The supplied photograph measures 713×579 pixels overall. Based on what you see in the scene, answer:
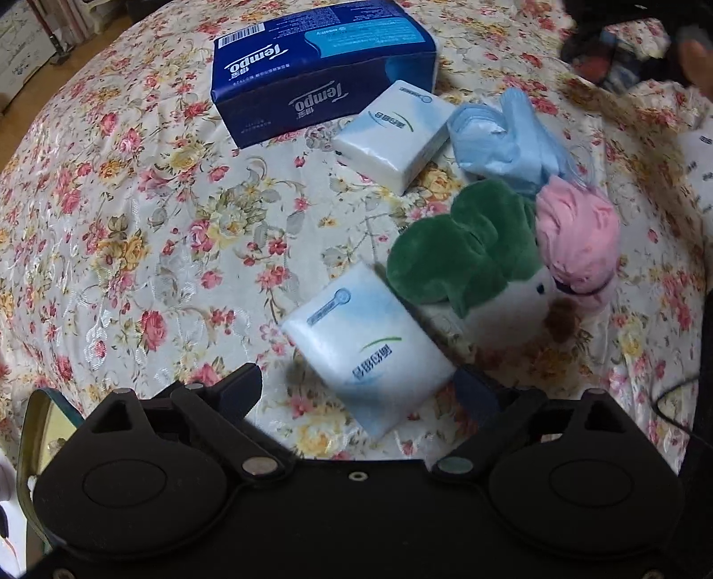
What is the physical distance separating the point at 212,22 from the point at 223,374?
0.399 m

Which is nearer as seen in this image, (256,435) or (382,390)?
(382,390)

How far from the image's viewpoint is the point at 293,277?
185mm

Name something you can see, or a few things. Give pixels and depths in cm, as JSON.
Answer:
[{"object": "pink plush", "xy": [577, 236], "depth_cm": 11.9}, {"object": "small white tissue pack", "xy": [366, 345], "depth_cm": 14.6}]

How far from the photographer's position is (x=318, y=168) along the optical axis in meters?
0.206

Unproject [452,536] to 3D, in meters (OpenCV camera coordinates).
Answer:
(0.015, 0.040, 0.042)

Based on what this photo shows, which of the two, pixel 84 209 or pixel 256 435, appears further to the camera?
pixel 84 209

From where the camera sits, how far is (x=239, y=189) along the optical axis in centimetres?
20.5

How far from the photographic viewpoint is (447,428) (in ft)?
0.527

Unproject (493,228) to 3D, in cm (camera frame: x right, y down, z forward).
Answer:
(5.8, -2.7, 13.4)

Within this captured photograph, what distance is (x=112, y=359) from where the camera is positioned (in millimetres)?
176

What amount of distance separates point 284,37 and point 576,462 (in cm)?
26.4

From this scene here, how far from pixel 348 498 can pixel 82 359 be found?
0.784ft

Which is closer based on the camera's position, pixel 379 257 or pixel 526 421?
pixel 526 421

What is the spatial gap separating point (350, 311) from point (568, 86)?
0.308 meters

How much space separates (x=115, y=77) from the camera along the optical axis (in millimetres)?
257

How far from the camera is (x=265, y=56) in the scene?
0.562ft

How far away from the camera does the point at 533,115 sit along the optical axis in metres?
0.147
